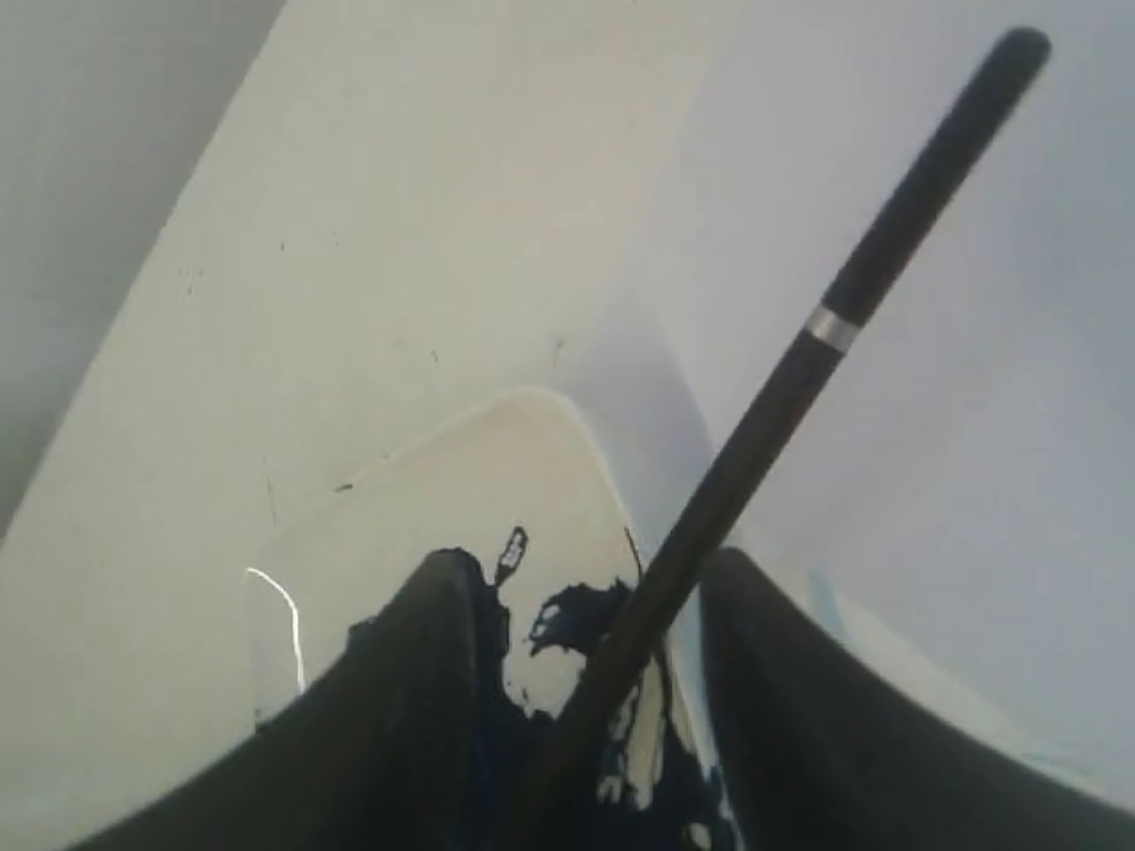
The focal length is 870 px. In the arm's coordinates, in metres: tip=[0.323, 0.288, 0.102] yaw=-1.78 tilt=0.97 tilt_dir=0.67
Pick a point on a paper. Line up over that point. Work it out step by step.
Paper: pixel (994, 444)
Where the gripper would land: (915, 614)
Offset right in the picture ≈ 0.018 m
Offset up in the picture ≈ 0.035 m
Picture right, in the arm's axes = (cos(yaw), sin(yaw)) = (cos(-1.78), sin(-1.78)) = (-0.208, -0.978)
Picture up, in the arm's axes = (-sin(yaw), cos(yaw)) = (0.978, -0.208)
Move = offset right × picture right + offset up × picture up = 0.018 × (-0.208, -0.978) + 0.035 × (0.978, -0.208) = (0.030, -0.025) m
Goal = tip + move = (0.323, 0.288) + (0.030, -0.025) = (0.353, 0.263) m
Distance to move = √(0.030² + (-0.025)²) = 0.039 m
Lined up before moving (within 0.02 m)? 0.039 ≥ 0.02, so no
